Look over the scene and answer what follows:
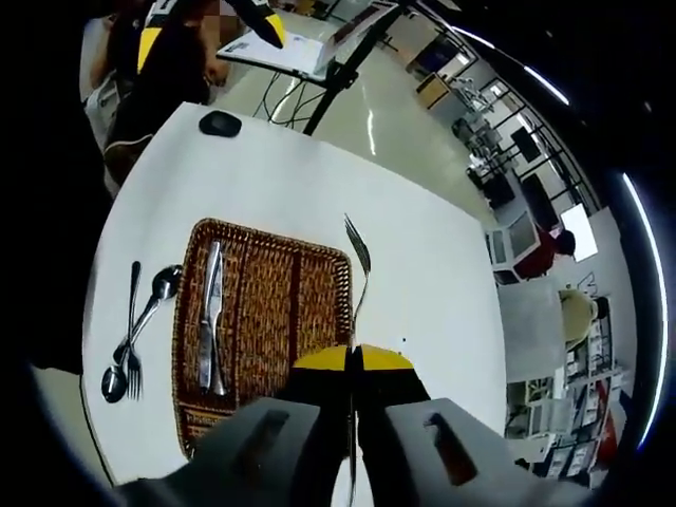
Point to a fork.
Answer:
[362, 250]

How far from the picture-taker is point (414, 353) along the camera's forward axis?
1.419 feet

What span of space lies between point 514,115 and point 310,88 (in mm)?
5330

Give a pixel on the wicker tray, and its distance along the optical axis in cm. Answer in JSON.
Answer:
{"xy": [269, 248], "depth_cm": 34.5}

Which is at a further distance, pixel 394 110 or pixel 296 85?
pixel 394 110

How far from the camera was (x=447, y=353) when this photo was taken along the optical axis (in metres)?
0.488

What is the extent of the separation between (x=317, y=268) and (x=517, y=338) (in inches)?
36.80

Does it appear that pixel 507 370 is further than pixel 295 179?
Yes

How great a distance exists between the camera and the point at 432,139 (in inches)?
133.10

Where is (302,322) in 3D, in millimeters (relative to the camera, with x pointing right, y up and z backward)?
(-74, -119, -331)

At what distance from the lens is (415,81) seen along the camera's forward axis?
4.936m

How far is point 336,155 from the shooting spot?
53.8 cm

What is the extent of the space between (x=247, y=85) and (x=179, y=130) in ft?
6.481

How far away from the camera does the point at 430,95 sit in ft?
12.697

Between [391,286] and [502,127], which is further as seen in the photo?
[502,127]

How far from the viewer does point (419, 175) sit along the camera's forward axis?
8.270 feet

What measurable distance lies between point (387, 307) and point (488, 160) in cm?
531.3

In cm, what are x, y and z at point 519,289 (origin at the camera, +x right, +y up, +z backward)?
(78.8, -20.0, -80.5)

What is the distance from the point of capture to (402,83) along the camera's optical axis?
4.165 m
